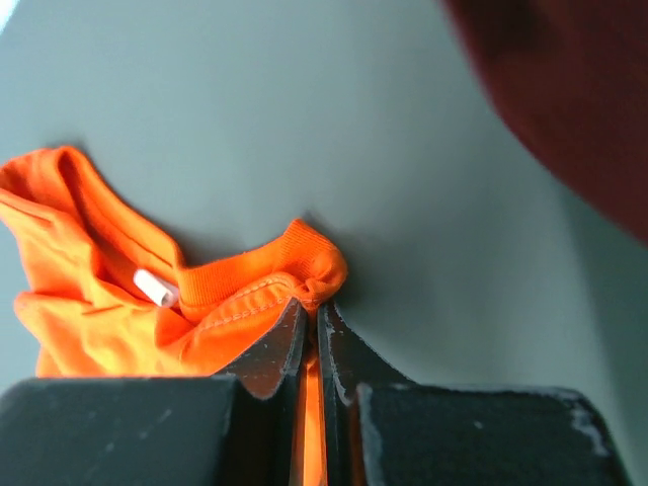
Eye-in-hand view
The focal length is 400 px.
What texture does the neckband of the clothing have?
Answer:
It has a ribbed knit texture with fine parallel lines.
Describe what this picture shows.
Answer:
A dark gripper is holding the collar of an orange garment on a plain gray surface, with something dark red in the upper right.
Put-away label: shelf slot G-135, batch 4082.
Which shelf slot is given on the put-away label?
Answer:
Slot G-135.
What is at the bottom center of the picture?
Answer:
It is a dark two-fingered gripper.
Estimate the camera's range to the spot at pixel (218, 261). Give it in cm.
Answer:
It's roughly 16.7 cm from the lens.
